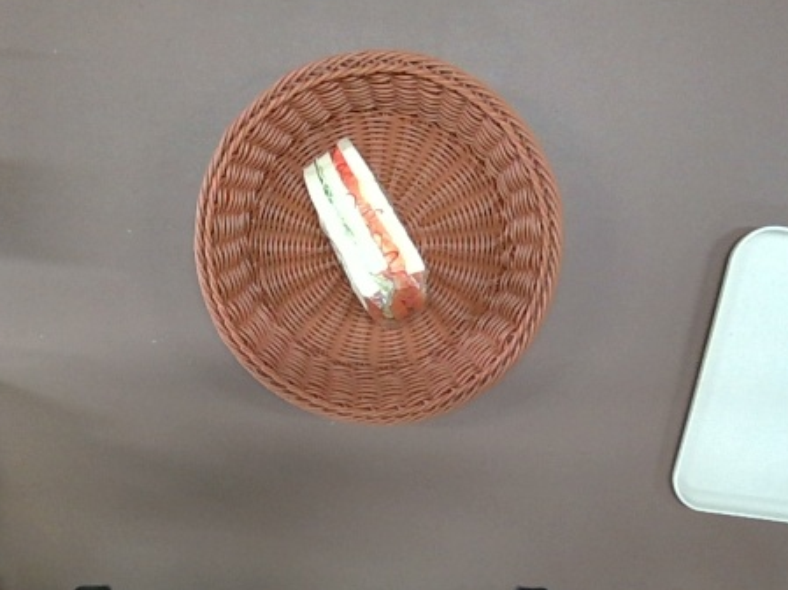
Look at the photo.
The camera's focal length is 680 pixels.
Question: Would a 30 in slot accommodate the basket at (276, 266) widthwise? Return a boolean.
Answer: true

Question: Which is further off, the basket at (276, 266) or the sandwich at (367, 232)? Answer in a sentence.
Answer: I think the basket.

Question: Q: distance between the basket at (276, 266) and the sandwich at (367, 232)? In inches, please. Roughly is fine. Answer in a sentence.
Answer: They're about 5 in apart.

